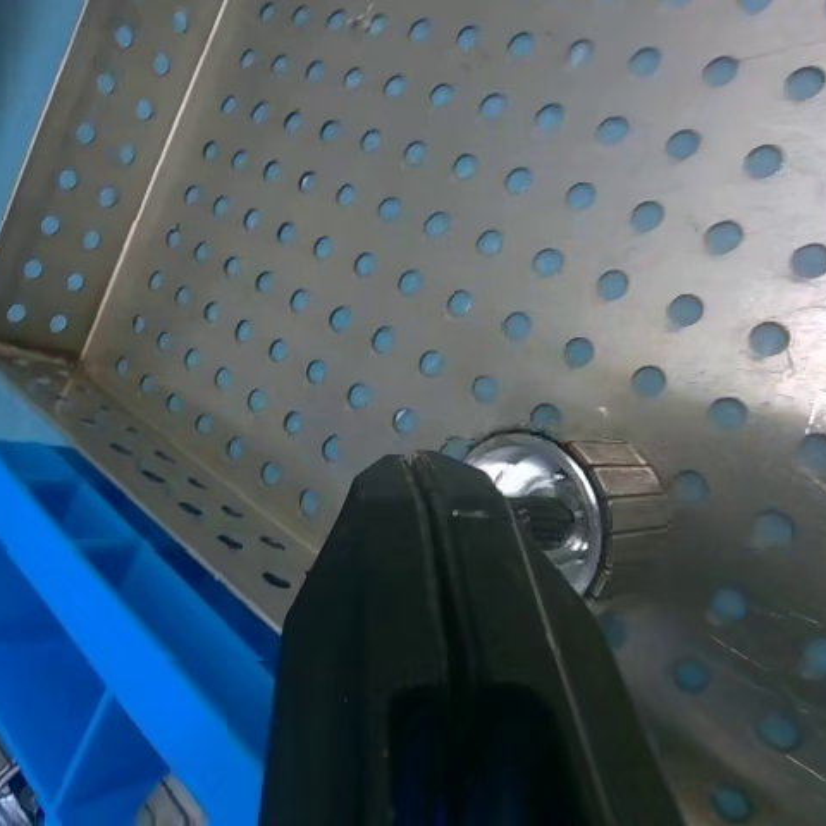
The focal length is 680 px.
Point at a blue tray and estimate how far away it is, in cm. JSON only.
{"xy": [55, 560], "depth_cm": 12.9}
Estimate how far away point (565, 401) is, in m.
0.13
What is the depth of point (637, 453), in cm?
12.5
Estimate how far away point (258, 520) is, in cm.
16.7
